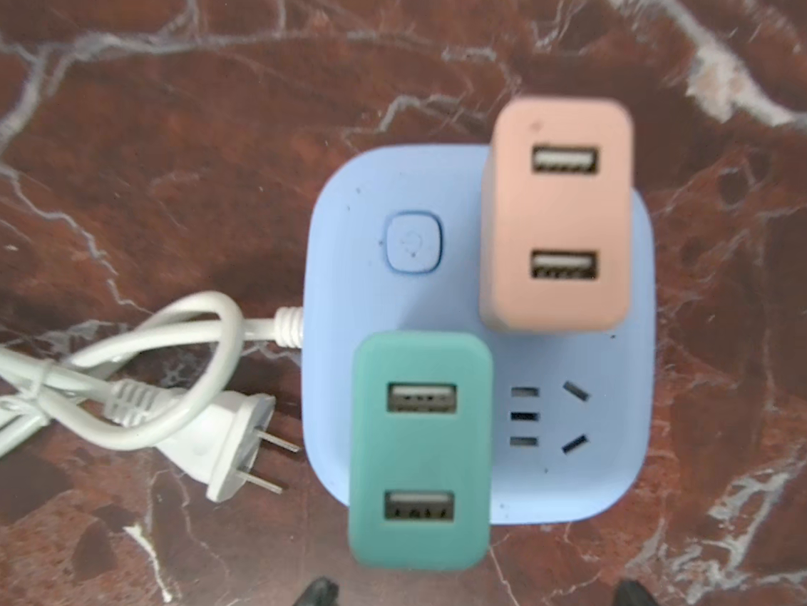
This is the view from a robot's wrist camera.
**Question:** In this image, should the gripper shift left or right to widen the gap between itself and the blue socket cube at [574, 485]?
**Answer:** Left

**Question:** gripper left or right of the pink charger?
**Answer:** Left

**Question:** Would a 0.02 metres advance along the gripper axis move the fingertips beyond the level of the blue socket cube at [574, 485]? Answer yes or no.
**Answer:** No

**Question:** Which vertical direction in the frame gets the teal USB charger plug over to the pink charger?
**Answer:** Up

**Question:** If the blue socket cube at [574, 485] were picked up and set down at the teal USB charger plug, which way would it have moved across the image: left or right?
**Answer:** Left

